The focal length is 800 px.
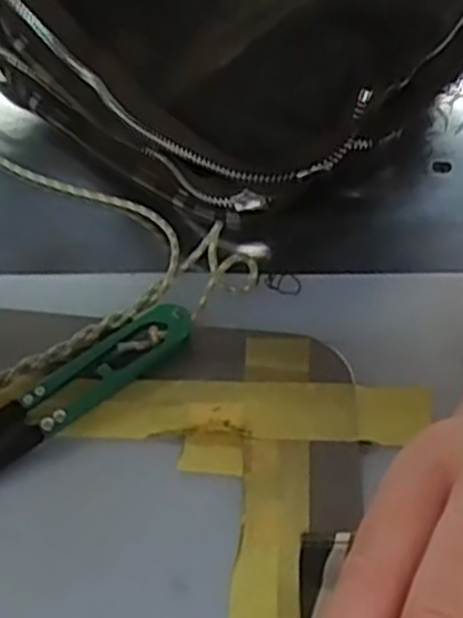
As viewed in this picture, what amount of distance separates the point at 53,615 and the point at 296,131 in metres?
0.195

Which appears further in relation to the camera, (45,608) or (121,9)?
(121,9)

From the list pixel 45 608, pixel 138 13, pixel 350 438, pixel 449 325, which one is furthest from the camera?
pixel 138 13

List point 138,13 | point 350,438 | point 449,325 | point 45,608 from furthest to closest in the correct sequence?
point 138,13 > point 449,325 > point 350,438 > point 45,608

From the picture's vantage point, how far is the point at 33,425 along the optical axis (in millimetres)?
291

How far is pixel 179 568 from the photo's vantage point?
0.850 feet

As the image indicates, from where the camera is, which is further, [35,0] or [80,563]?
[35,0]

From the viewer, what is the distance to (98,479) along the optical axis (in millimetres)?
280

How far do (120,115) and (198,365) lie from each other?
125 mm

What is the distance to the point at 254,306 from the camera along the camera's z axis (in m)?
0.324

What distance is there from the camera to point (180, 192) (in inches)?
14.41

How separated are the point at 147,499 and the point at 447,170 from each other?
21.1cm

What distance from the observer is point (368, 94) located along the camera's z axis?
312 millimetres

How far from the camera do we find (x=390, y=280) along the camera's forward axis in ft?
1.093

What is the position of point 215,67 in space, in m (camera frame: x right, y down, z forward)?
(-0.007, -0.104, 0.343)

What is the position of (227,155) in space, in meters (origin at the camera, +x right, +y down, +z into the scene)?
(-0.002, -0.062, 0.319)

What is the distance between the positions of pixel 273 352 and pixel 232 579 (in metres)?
0.089

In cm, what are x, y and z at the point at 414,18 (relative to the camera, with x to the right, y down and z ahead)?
(6.9, -11.0, 29.8)

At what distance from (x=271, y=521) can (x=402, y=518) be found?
11.6cm

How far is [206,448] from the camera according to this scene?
0.935ft

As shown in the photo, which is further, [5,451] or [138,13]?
[138,13]

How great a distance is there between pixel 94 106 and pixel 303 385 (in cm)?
17.6

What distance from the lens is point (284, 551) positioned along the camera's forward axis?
0.259 metres
